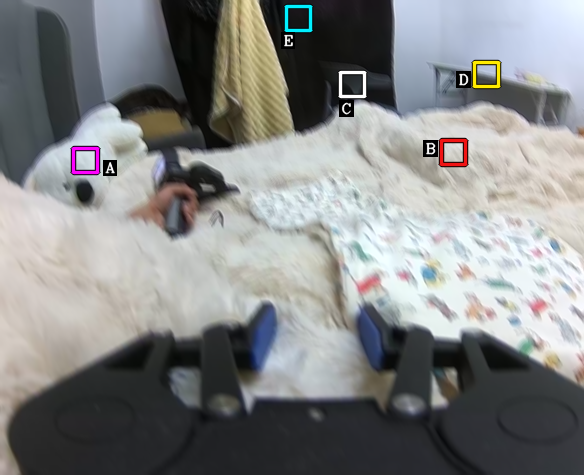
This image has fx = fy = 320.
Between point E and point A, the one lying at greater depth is point E.
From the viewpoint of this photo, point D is 1.6 m away.
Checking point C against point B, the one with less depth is point B.
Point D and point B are 1.5 m apart.
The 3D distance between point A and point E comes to 1.7 m.
